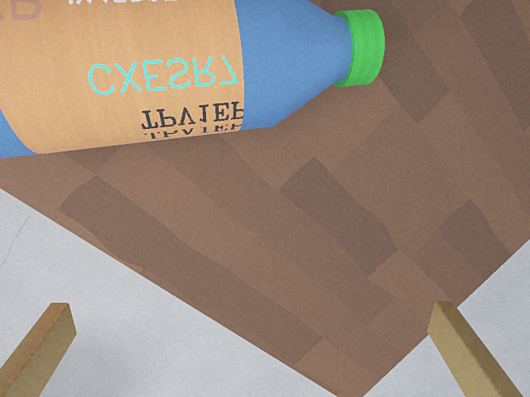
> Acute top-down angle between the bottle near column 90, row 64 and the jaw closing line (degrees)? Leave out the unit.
5
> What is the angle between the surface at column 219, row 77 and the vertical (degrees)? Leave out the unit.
81
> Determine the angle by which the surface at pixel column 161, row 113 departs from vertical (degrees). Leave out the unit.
56
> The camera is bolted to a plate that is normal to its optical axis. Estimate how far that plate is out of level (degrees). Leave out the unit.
25
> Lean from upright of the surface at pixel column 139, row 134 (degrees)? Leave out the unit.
36
